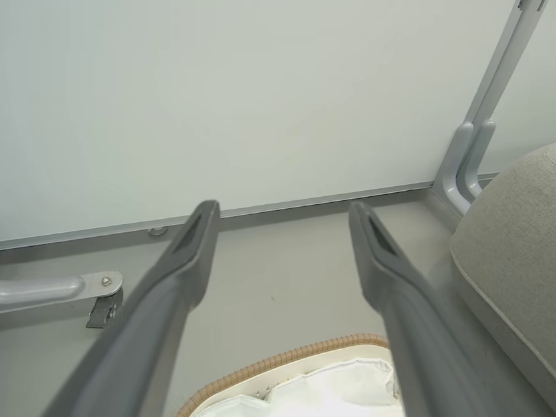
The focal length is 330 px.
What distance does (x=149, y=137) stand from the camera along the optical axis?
1.646ft

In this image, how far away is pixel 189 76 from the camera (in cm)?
46.1

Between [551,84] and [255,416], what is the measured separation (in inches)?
34.77

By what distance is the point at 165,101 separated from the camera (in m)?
0.47

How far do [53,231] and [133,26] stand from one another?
0.38m

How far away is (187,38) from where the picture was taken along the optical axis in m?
0.43

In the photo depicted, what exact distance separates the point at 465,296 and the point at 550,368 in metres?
0.15

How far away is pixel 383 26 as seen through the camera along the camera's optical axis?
0.50 meters

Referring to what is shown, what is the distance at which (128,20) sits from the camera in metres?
0.39

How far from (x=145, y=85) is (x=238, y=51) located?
0.14 metres

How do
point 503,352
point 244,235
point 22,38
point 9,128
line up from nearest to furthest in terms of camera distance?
1. point 22,38
2. point 9,128
3. point 503,352
4. point 244,235

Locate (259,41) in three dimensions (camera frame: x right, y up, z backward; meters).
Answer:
(-0.025, 0.242, -0.458)

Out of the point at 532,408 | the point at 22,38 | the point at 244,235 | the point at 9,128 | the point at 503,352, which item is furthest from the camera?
the point at 244,235

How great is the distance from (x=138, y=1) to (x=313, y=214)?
1.776 ft

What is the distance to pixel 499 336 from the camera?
0.50 metres

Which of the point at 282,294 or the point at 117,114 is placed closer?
the point at 117,114

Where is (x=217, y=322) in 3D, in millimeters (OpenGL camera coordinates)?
(-100, -192, -553)

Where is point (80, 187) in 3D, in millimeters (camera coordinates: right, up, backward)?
(-320, 35, -520)

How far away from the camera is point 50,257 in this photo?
0.62 metres

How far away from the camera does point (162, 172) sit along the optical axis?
54.9 cm

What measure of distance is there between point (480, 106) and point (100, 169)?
75.3 centimetres

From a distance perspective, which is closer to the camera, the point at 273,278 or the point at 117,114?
the point at 117,114

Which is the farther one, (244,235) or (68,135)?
(244,235)
